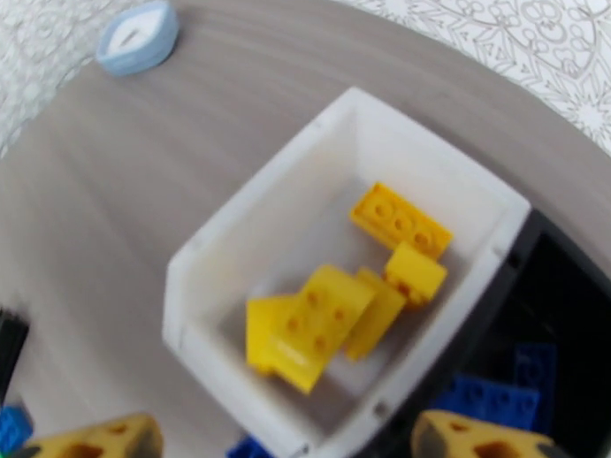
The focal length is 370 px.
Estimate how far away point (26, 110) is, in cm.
40.6
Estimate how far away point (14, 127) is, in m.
0.406
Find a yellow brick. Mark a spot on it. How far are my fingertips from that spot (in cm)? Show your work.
Where the fingertips would meet: pixel (300, 436), depth ~ 9.0 cm
Yellow brick: pixel (386, 215), depth ~ 23.6 cm
Forward = object depth - fingertip depth = 23.6 - 9.0 = 14.6 cm
Right of the fingertips ~ 5.9 cm
Down from the fingertips ~ -7.3 cm
Distance = sqrt(forward**2 + right**2 + down**2) = sqrt(14.6**2 + 5.9**2 + (-7.3)**2) = 17.4 cm
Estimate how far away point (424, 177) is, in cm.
20.0
